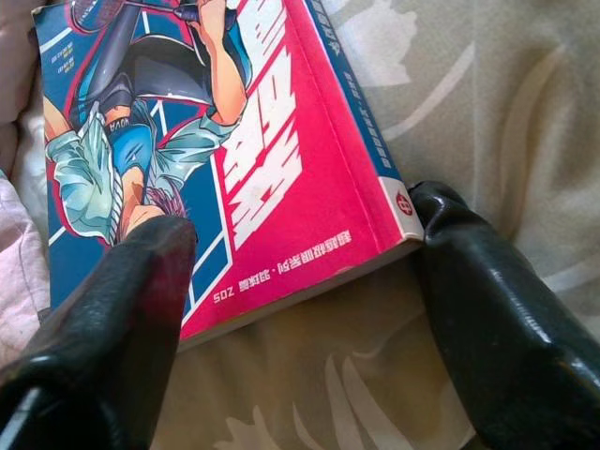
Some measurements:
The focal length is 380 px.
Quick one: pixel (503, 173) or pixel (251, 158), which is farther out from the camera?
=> pixel (251, 158)
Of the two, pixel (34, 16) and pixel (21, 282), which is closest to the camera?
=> pixel (21, 282)
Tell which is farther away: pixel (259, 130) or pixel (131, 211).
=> pixel (131, 211)
